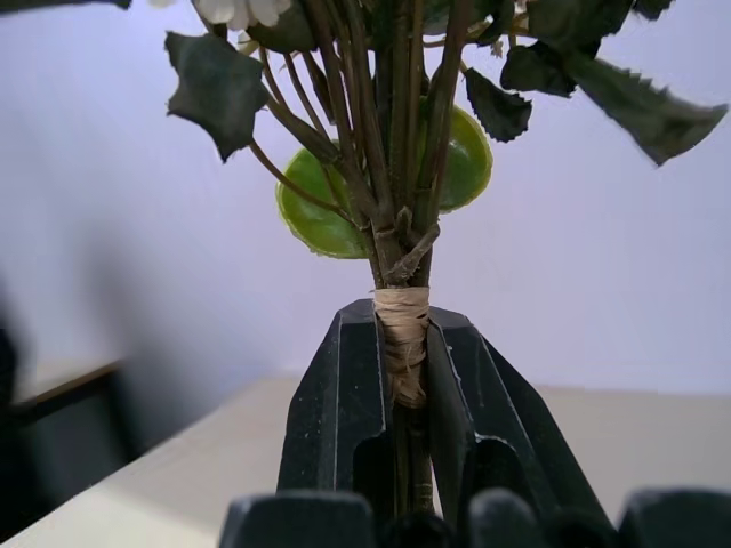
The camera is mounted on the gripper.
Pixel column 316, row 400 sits 6.5 centimeters from the camera.
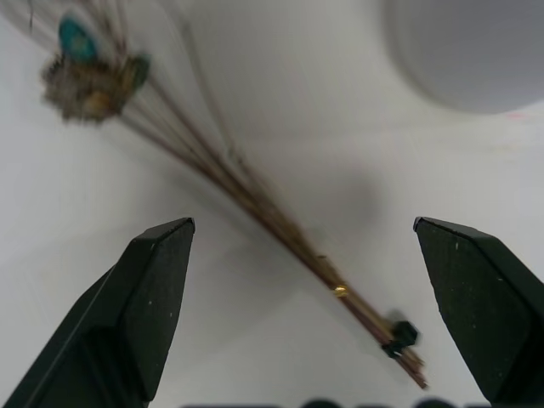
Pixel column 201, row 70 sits 13.1 centimeters from the camera.
